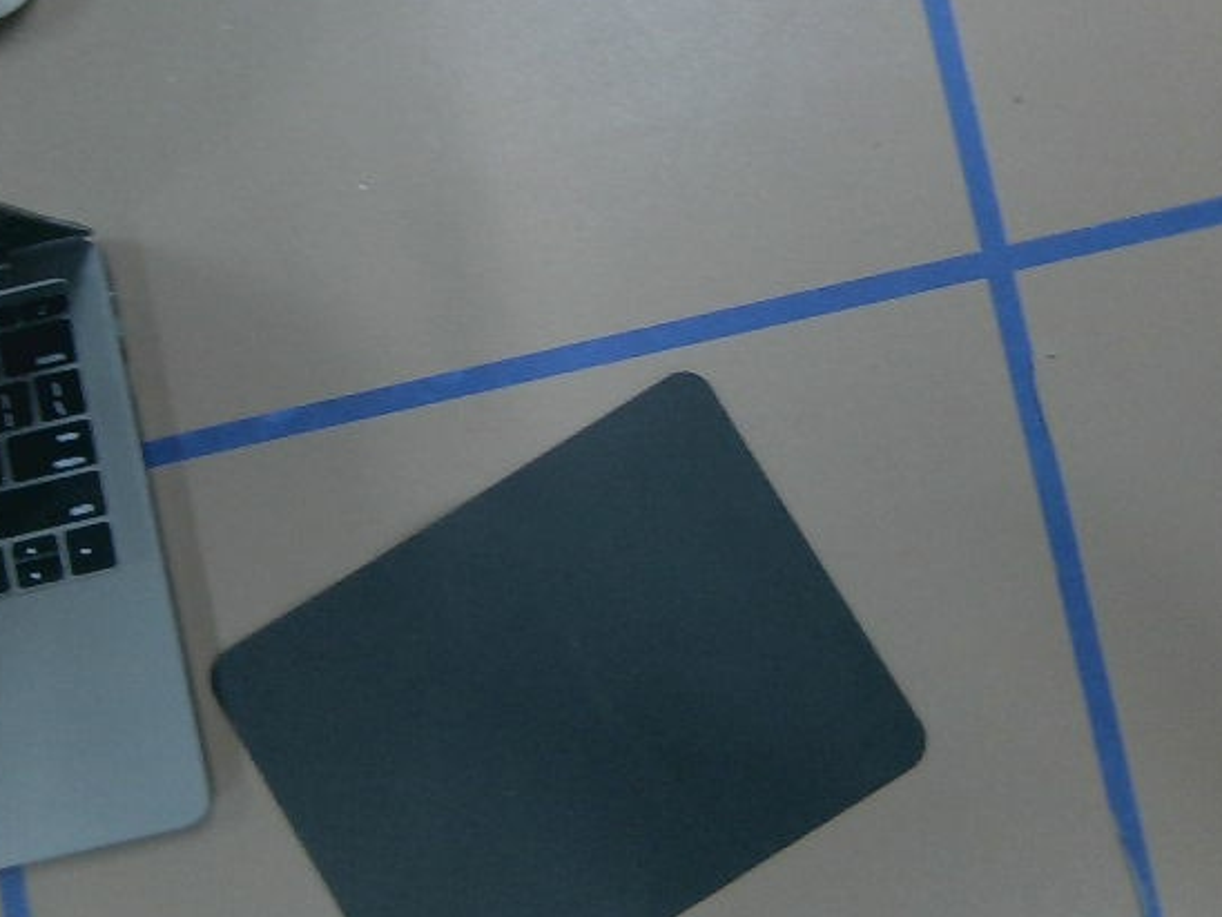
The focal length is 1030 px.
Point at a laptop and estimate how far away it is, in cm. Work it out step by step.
Location: (25, 697)
Endpoints: (33, 215), (33, 860)
Size in the image = 860 - 215 = 645 px
Physical size: about 22.4 cm
Depth = focal length * physical size / size in the image = 1030 * 22.4 / 645 = 35.8 cm
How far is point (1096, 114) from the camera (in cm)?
37.4
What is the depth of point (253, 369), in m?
0.374
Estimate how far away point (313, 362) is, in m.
0.373
